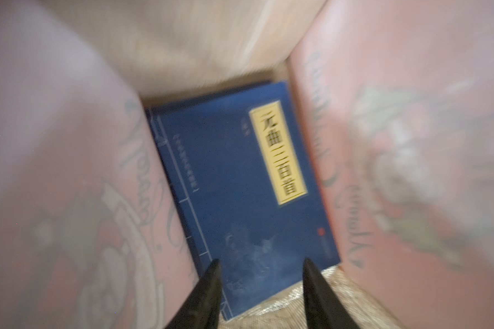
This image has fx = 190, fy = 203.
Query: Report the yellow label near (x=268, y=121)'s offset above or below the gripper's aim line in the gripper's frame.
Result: Up by 0.043 m.
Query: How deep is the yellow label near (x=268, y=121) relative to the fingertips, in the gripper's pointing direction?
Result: About 0.102 m.
